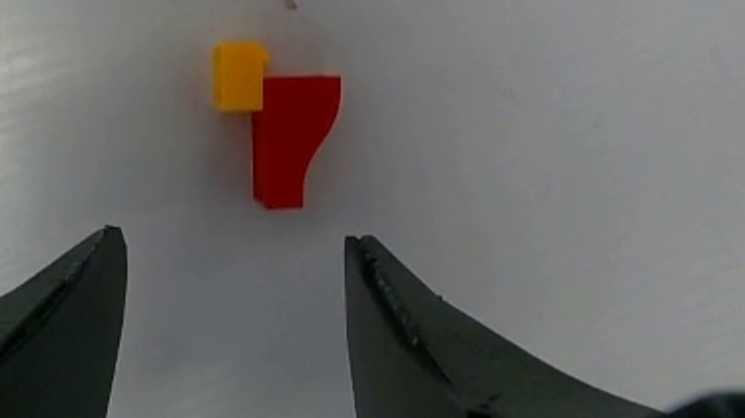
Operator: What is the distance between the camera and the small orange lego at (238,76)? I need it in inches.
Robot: 7.2 in.
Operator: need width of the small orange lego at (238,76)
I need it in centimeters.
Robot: 1.2 cm.
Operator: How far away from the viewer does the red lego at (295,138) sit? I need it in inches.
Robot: 7.4 in.
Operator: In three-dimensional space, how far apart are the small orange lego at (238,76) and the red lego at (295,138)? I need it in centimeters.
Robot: 2.1 cm.
